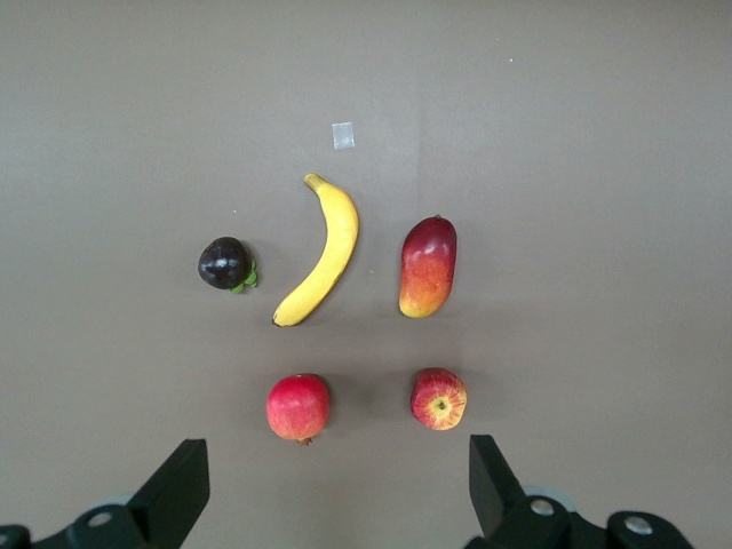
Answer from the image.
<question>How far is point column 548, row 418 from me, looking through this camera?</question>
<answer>~57.7 cm</answer>
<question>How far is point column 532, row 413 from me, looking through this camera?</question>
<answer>~57.7 cm</answer>
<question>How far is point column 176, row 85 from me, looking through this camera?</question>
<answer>~52.8 cm</answer>
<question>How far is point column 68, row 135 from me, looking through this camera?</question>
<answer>~54.1 cm</answer>
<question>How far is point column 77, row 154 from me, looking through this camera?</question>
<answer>~54.4 cm</answer>
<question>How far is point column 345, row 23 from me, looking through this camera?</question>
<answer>~51.2 cm</answer>
